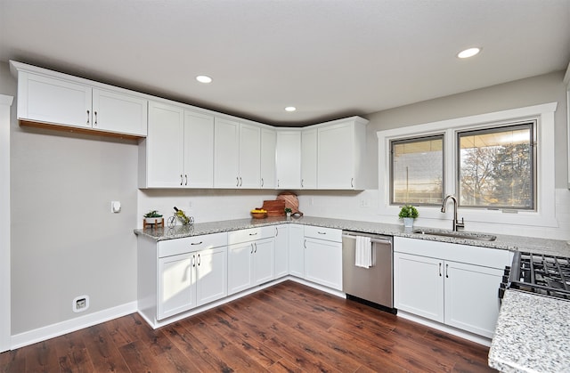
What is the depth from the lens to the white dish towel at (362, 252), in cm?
297.3
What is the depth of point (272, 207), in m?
4.37
